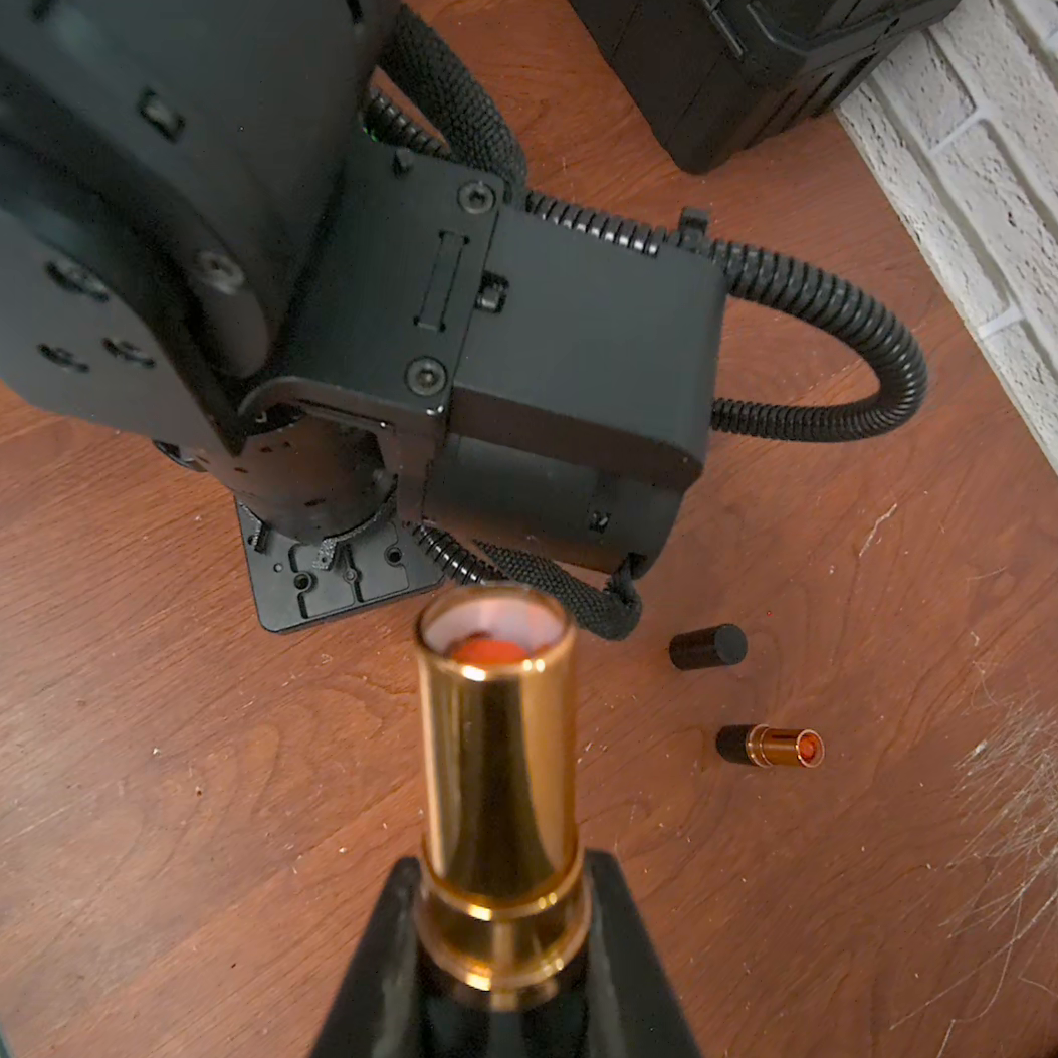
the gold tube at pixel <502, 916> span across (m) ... 0.015
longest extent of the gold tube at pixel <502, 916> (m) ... 0.041
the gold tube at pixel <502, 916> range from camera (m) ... 0.069
